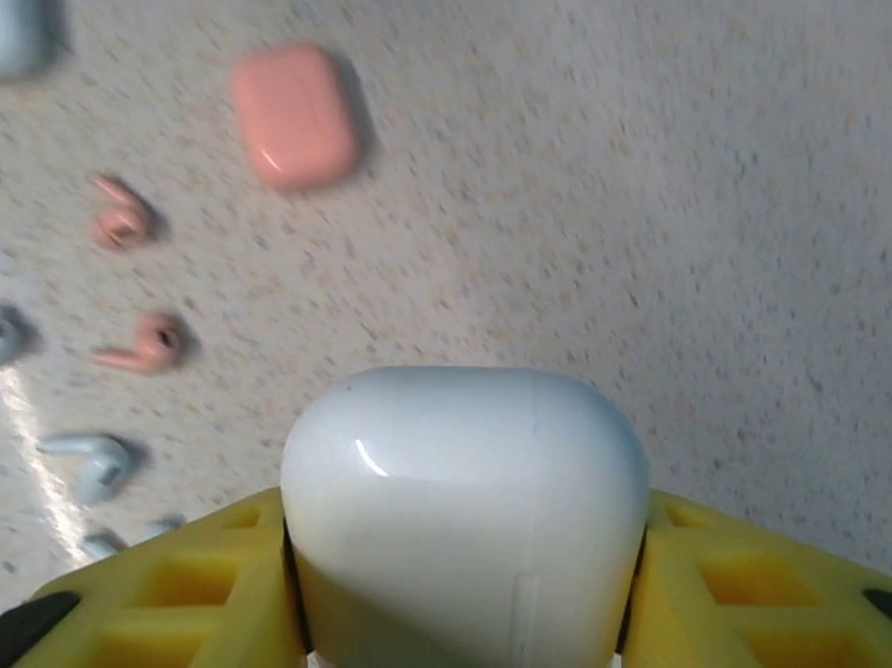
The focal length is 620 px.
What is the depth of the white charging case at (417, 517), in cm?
7.1
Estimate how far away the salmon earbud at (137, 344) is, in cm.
23.7
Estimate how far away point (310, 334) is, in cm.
24.6
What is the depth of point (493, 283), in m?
0.262
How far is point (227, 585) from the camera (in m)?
0.070
